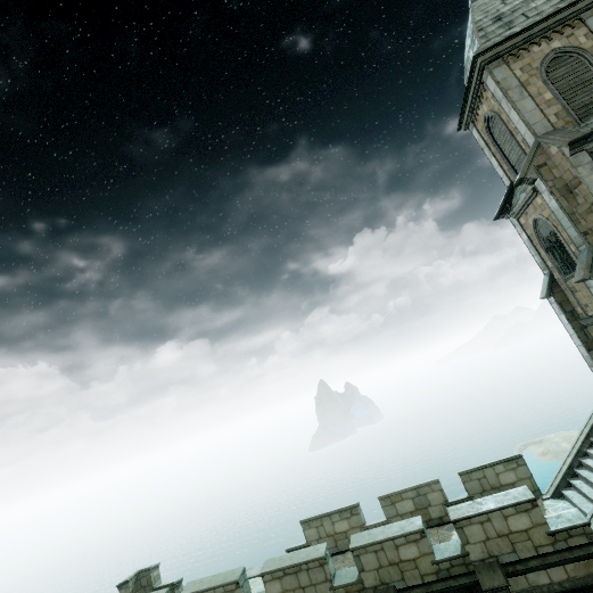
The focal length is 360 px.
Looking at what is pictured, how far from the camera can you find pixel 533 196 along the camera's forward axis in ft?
54.6

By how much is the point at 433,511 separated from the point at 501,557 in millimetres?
3727

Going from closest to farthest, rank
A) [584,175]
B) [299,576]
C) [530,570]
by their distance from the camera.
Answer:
[530,570] → [299,576] → [584,175]

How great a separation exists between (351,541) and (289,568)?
6.72 ft

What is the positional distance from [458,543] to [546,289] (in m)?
13.3

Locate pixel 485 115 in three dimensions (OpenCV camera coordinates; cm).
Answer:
(984, -952, 1905)

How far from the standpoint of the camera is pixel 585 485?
37.9ft

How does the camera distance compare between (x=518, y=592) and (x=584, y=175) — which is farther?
(x=584, y=175)

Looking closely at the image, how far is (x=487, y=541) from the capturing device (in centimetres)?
1011

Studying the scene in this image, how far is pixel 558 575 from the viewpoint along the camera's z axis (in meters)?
9.60

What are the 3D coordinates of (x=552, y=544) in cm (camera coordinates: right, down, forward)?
(648, 626, 973)

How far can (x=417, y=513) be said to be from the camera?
44.9 feet

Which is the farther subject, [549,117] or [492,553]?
[549,117]

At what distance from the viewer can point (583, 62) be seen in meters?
15.9

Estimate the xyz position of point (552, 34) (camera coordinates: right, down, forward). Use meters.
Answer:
(11.49, -11.83, 16.35)

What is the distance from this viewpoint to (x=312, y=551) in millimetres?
11547

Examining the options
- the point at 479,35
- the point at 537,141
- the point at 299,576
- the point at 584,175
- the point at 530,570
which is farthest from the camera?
the point at 479,35

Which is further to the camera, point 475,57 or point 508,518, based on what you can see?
point 475,57

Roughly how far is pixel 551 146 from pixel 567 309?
7836mm

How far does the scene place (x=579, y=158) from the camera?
47.5 ft

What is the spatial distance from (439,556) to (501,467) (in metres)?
4.38

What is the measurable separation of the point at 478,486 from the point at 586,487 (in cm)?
311

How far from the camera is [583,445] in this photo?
40.9 feet
